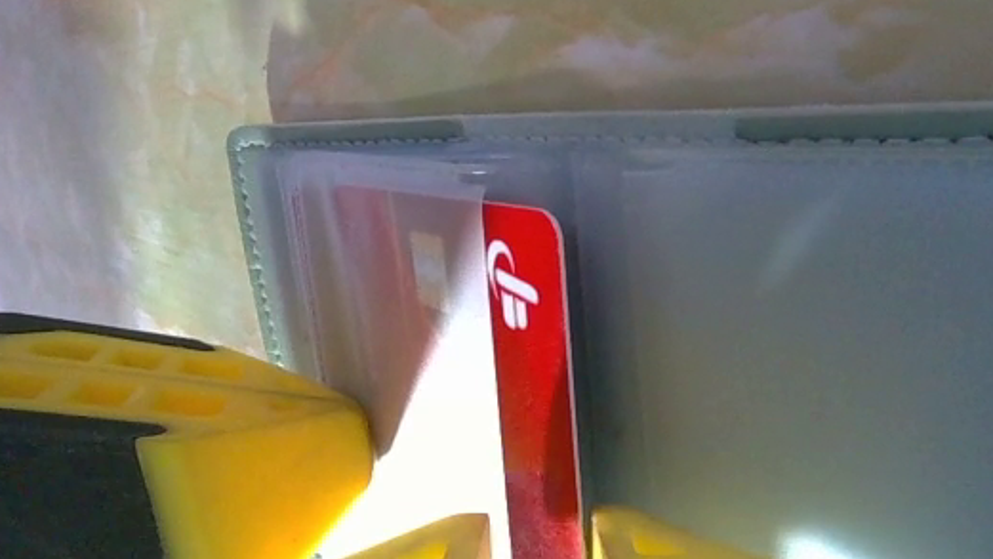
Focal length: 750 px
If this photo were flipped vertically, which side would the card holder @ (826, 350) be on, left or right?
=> Right
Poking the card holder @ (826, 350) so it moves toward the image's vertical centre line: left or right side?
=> Right
